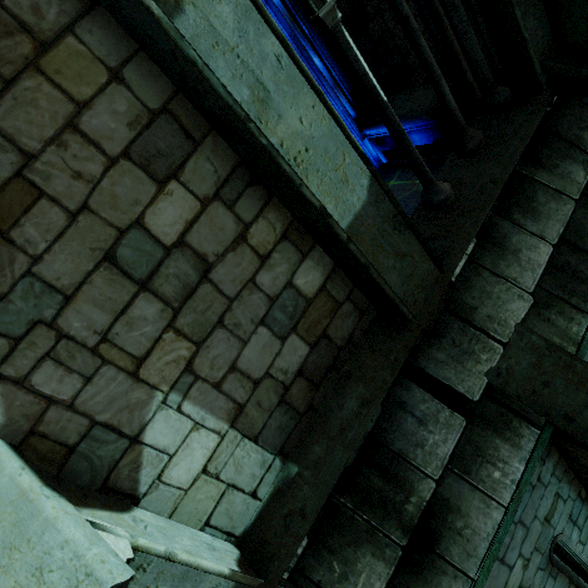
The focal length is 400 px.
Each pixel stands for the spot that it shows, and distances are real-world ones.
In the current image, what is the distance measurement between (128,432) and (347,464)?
1.95 metres

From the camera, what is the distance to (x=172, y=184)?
8.84ft

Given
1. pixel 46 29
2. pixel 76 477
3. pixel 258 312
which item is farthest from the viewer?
pixel 258 312

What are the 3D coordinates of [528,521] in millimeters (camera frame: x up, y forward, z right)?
(-2433, 4764, 2507)

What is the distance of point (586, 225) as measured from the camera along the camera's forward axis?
4494mm

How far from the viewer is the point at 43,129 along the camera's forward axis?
2179 mm

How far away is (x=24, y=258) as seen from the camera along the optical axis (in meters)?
2.26

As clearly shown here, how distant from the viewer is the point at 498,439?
12.9 ft

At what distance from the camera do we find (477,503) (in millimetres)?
3796

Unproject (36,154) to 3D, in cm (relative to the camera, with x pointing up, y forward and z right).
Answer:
(82, 219, -152)

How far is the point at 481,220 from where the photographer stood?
426 centimetres

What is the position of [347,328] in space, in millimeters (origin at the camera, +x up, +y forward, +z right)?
(-323, 4010, 500)

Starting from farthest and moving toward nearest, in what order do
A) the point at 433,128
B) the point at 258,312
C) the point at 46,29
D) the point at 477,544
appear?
the point at 433,128
the point at 477,544
the point at 258,312
the point at 46,29

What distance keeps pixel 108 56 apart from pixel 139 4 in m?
0.42

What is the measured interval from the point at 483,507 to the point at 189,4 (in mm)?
4473

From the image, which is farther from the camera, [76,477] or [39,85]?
[76,477]

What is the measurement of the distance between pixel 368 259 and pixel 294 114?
4.37 ft

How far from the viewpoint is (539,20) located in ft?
14.3

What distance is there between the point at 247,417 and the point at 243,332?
2.47 feet

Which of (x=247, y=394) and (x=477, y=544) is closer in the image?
(x=247, y=394)

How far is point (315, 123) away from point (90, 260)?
1824mm

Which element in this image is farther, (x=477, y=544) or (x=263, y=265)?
(x=477, y=544)

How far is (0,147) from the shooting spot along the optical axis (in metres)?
2.08
